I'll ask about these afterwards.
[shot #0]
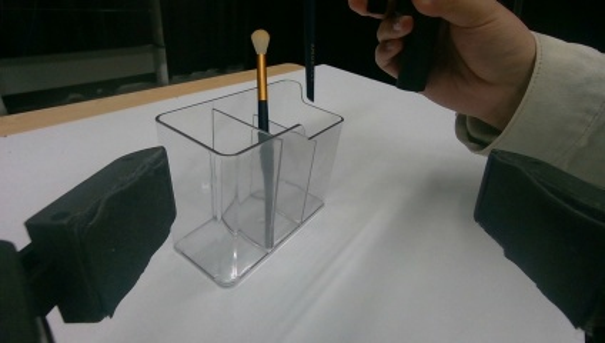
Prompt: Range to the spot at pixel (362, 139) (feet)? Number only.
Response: 1.4

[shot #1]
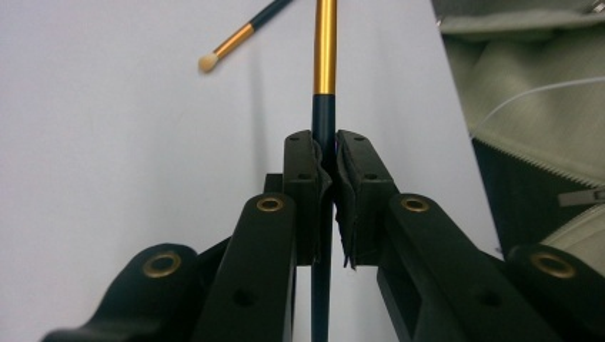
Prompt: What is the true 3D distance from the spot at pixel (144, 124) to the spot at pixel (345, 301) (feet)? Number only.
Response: 0.6

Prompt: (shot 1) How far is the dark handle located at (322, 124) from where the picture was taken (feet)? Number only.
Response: 0.3

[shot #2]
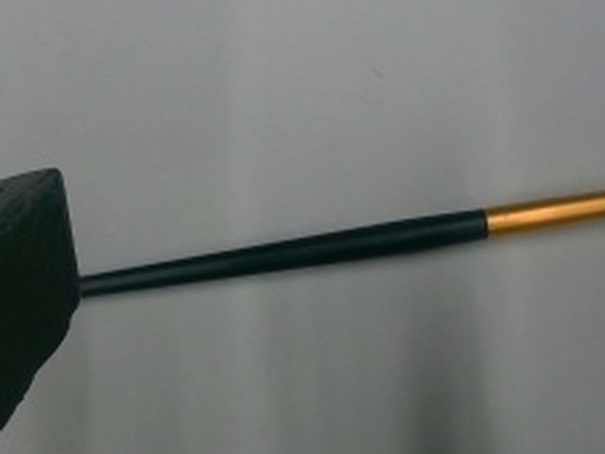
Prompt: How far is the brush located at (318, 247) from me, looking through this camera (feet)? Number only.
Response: 0.5

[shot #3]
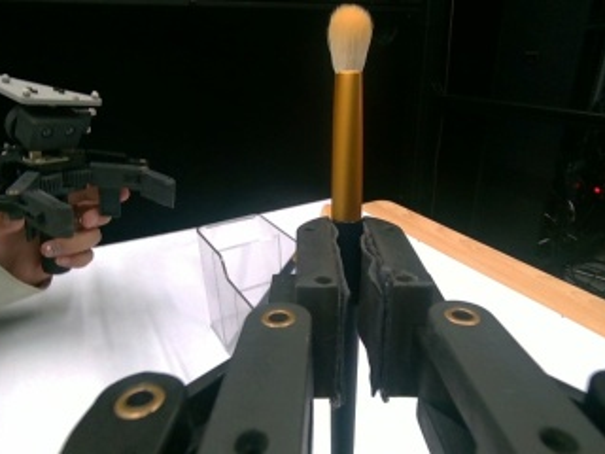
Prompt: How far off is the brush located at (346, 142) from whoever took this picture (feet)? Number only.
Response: 0.3

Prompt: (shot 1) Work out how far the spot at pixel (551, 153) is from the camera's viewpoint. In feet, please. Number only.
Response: 0.7

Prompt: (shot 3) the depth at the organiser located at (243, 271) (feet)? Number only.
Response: 1.1

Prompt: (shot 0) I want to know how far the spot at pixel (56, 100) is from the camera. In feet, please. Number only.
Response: 5.4

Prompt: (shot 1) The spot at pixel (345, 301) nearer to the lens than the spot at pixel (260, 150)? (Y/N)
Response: Y.

